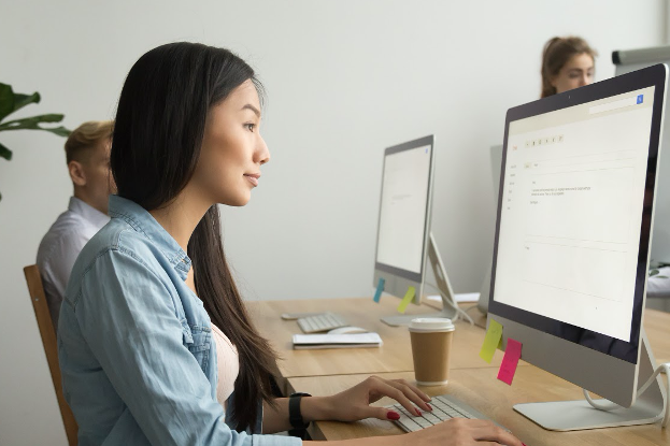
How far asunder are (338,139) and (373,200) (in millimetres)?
331

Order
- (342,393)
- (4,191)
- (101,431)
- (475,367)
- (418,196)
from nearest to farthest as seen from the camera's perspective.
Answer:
(101,431), (342,393), (475,367), (418,196), (4,191)

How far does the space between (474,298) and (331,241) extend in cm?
104

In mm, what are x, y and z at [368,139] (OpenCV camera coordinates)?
(158, -393, 3716)

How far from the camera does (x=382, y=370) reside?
1.70 m

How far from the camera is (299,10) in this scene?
3663 millimetres

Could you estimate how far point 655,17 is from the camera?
386cm

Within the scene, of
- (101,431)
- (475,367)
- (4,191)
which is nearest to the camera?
(101,431)

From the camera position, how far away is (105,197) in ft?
8.58

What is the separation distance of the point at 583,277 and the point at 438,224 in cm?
265

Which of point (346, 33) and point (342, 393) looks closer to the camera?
point (342, 393)

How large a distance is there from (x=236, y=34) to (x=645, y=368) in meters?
2.86

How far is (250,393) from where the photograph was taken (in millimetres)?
1373

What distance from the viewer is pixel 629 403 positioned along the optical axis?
1.01 metres

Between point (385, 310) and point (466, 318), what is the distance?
40 cm

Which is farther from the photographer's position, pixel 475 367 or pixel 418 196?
pixel 418 196

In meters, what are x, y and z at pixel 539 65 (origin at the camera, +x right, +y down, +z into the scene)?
(0.99, -0.77, 3.81)

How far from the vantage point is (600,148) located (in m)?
1.14

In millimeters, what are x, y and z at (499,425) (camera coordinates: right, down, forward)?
(256, 315, 1204)

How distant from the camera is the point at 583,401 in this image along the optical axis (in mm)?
1315

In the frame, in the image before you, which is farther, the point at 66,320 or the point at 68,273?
the point at 68,273

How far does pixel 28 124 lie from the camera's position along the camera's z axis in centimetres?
312

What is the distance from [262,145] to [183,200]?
0.16 metres
